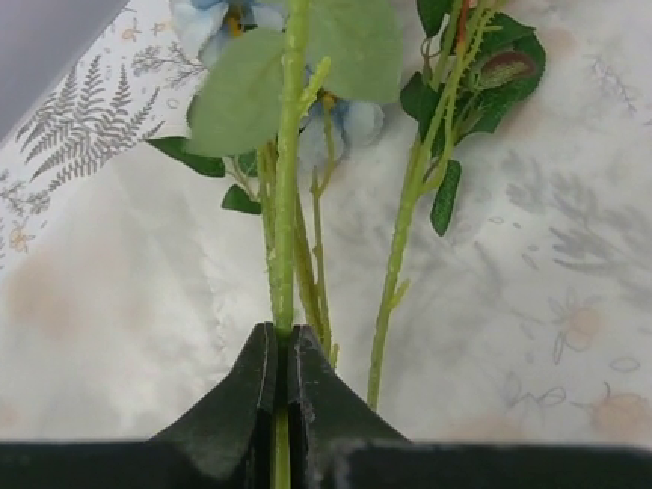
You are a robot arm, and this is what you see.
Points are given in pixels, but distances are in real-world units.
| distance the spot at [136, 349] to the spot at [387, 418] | 14cm |
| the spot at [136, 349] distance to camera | 31cm |
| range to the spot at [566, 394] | 23cm |
